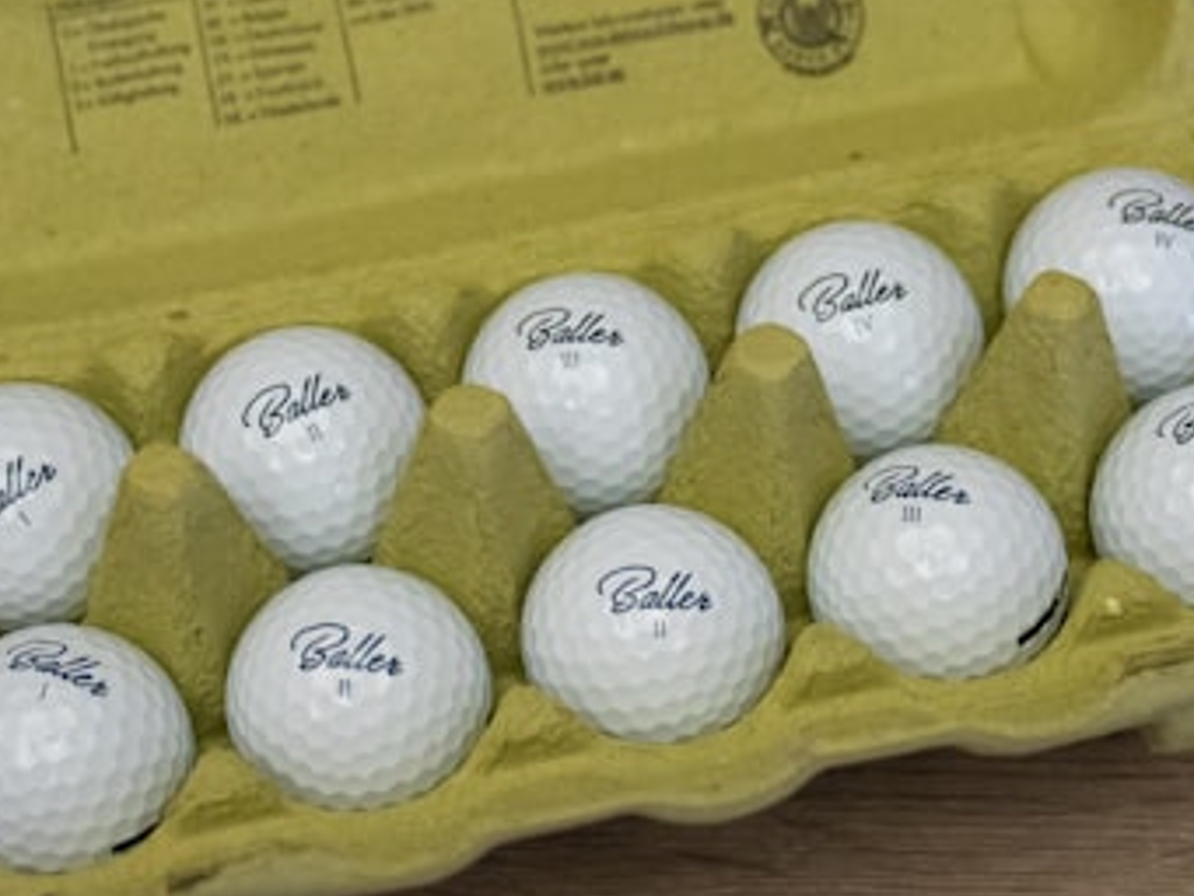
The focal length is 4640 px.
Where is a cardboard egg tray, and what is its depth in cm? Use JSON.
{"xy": [502, 103], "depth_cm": 83.4}
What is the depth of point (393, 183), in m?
0.829
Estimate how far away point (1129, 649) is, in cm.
74.9
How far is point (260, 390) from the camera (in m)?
0.780
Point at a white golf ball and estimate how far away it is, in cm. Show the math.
Position in the image: (653, 624)
Opposite edges: (526, 610), (782, 642)
Apparent span = √((782 - 526)² + (642 - 610)²) = 258 px
True span ≈ 4.2 cm
Distance = focal length · true span / apparent span = 4640 · 4.2 / 258 = 75.5 cm
